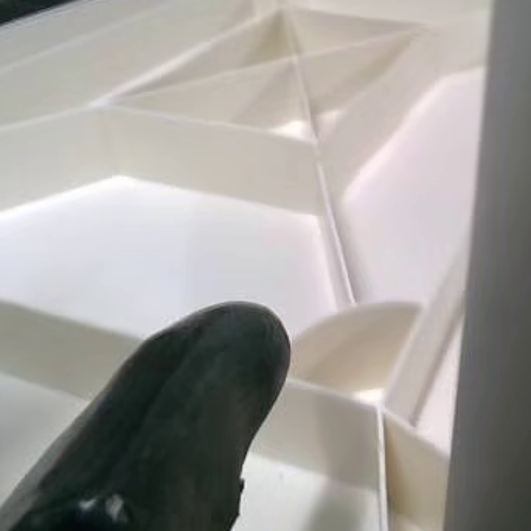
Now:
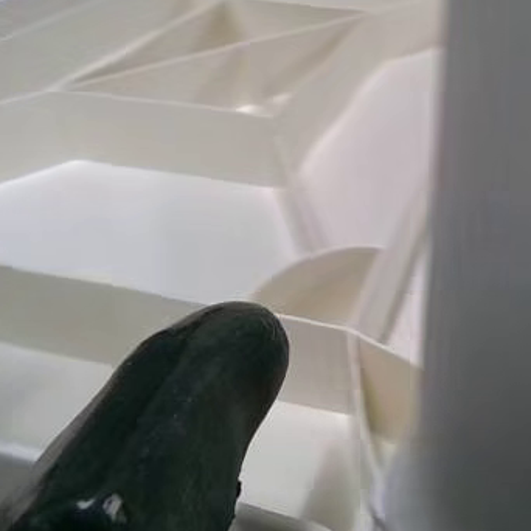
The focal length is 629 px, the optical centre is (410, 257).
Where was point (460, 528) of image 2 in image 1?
out of view
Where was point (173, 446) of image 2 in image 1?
on the gripper
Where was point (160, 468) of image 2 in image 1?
on the gripper
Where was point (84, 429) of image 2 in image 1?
on the gripper
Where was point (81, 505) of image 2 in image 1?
on the gripper
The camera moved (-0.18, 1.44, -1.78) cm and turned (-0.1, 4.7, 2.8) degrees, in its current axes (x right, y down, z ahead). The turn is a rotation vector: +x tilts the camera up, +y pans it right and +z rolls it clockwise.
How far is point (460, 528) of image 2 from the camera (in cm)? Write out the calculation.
Same point in image 1: out of view, so can't triangulate
Depth ≈ 7.5 cm
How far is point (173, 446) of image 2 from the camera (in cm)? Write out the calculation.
Same point in image 1: it moves with the camera, so can't triangulate
Depth ≈ 6.4 cm
